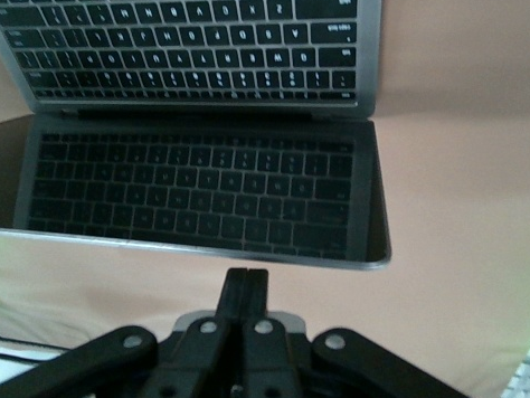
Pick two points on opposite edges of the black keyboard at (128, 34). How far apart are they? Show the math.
Actual size ≈ 27.1 cm
Edge pixels: (3, 34), (357, 34)
Size in pixels = 357 - 3 = 354 px
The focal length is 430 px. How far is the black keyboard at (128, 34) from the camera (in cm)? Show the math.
Distance = focal length * actual size / size in pixels = 430 * 27.1 / 354 = 32.9 cm
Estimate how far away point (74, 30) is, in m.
0.323
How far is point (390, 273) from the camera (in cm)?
46.2
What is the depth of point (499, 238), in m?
0.406
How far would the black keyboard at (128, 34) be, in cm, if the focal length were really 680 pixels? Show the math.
Distance = focal length * actual size / size in pixels = 680 * 27.1 / 354 = 52.1 cm
